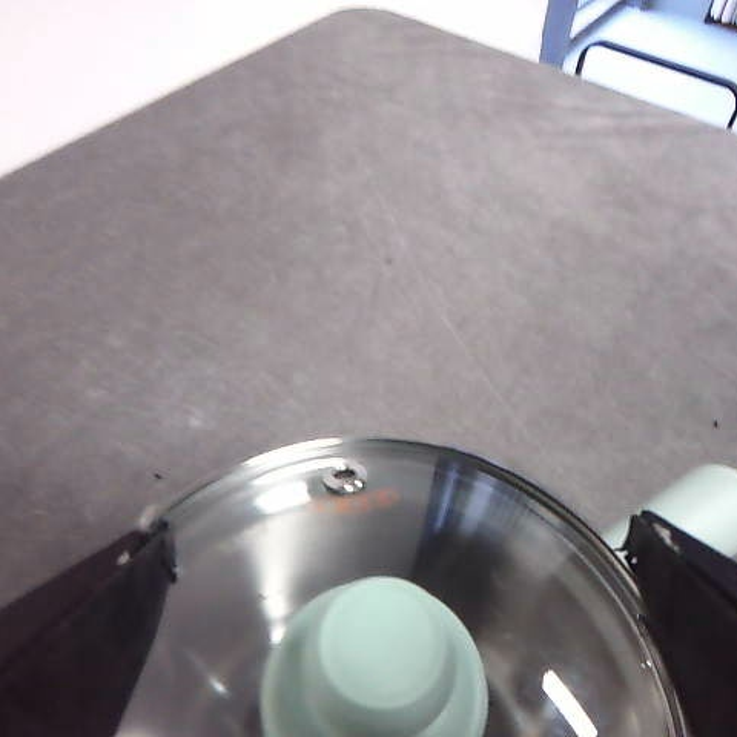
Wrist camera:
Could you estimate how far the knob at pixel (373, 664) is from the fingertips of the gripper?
Distance is 3 centimetres.

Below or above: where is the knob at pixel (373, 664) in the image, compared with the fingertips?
The knob at pixel (373, 664) appears below the fingertips in the image.

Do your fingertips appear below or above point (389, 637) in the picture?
The fingertips appear above point (389, 637) in the picture.

